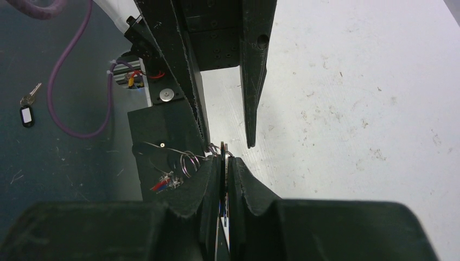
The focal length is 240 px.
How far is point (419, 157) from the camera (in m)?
0.496
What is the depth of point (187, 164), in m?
0.465
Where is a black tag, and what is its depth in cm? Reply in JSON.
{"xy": [26, 111], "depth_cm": 47.6}
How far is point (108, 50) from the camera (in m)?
0.524
